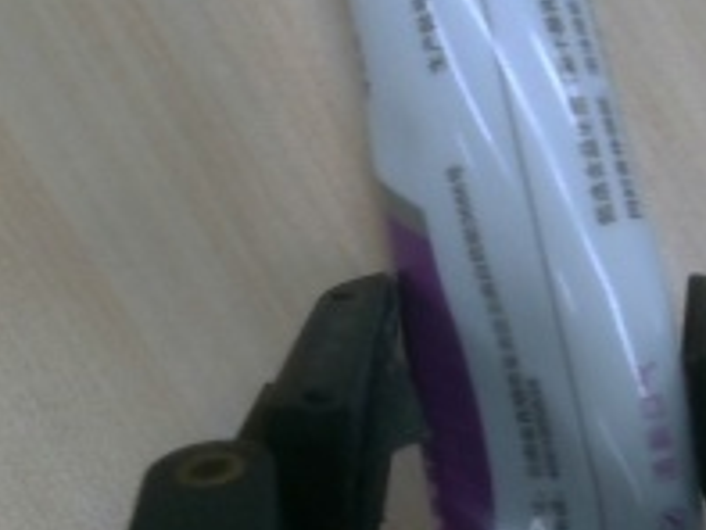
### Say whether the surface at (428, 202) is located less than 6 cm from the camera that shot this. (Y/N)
N

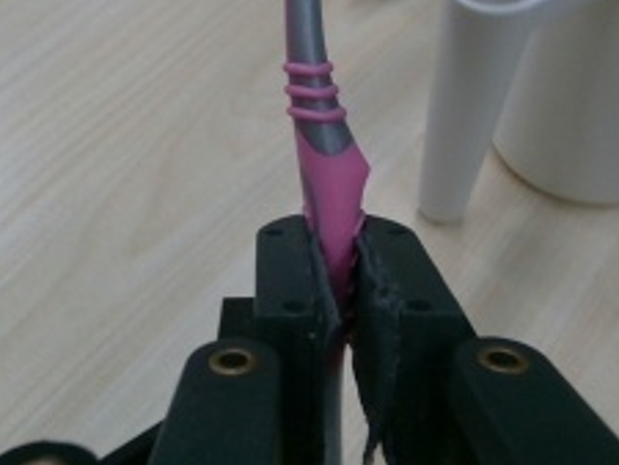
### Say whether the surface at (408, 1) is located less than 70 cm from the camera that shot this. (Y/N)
Y

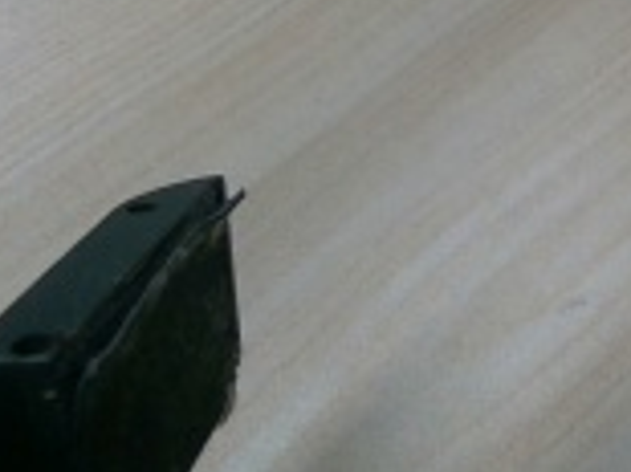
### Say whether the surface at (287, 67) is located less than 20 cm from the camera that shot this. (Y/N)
Y

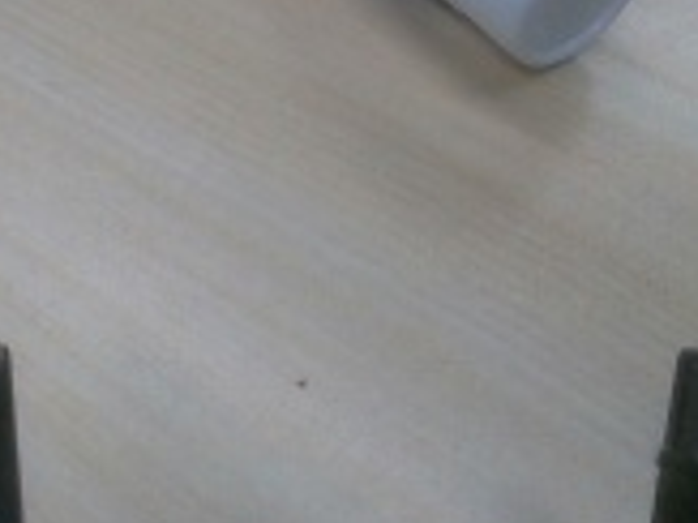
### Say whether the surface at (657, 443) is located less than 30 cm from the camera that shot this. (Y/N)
Y

